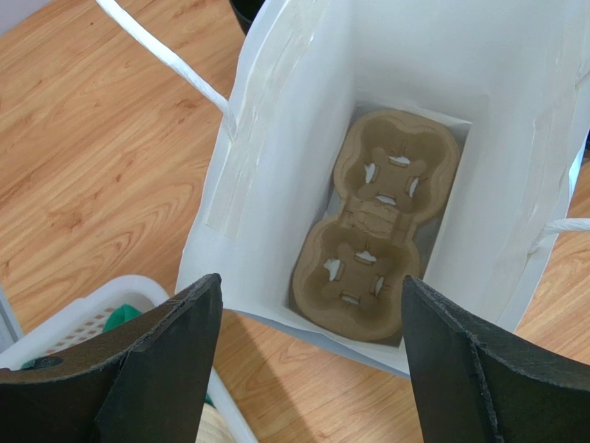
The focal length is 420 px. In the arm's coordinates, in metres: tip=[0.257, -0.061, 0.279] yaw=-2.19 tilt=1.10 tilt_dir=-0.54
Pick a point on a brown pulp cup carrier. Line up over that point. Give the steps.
Brown pulp cup carrier: at (396, 164)
Going straight down, the gripper lands at: (352, 314)
Gap right in the picture ≈ 0.046 m
Gap up in the picture ≈ 0.153 m
Picture right, in the arm's axes = (cos(yaw), sin(yaw)) = (cos(-2.19), sin(-2.19)) = (-0.580, -0.814)
Picture up, in the arm's axes = (-sin(yaw), cos(yaw)) = (0.814, -0.580)
Move = gap right × picture right + gap up × picture up = 0.046 × (-0.580, -0.814) + 0.153 × (0.814, -0.580) = (0.098, -0.126) m
New position = tip + move = (0.257, -0.061) + (0.098, -0.126) = (0.355, -0.187) m
Length of the move = √(0.098² + (-0.126)²) = 0.160 m
Lined up already (within 0.02 m)? 0.160 ≥ 0.02, so no
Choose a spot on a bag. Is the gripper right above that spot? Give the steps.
Bag: at (479, 65)
Going straight down, the gripper lands at: (352, 314)
Gap right in the picture ≈ 0.099 m
Gap up in the picture ≈ 0.171 m
Picture right, in the arm's axes = (cos(yaw), sin(yaw)) = (cos(-2.19), sin(-2.19)) = (-0.580, -0.814)
Picture up, in the arm's axes = (-sin(yaw), cos(yaw)) = (0.814, -0.580)
Move = gap right × picture right + gap up × picture up = 0.099 × (-0.580, -0.814) + 0.171 × (0.814, -0.580) = (0.082, -0.180) m
New position = tip + move = (0.257, -0.061) + (0.082, -0.180) = (0.339, -0.241) m
Length of the move = √(0.082² + (-0.180)²) = 0.198 m
Lined up (within 0.02 m)? 0.198 ≥ 0.02, so no
